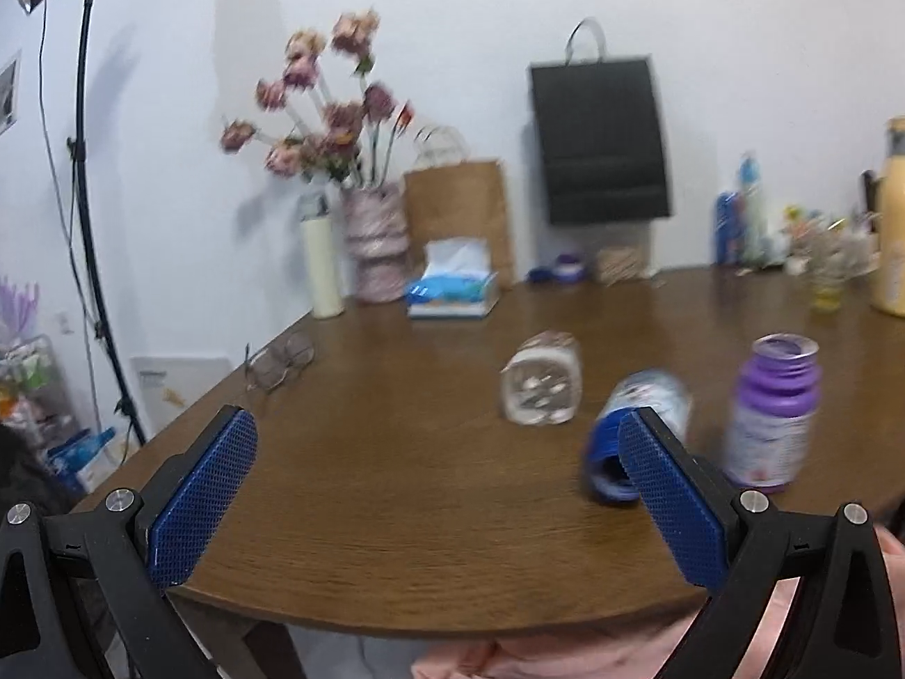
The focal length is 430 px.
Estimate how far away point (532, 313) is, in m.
0.696
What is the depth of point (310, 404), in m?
0.447
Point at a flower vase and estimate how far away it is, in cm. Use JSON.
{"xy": [375, 210], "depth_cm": 83.1}
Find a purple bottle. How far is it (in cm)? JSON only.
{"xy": [777, 393], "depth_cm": 19.8}
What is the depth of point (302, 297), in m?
1.016
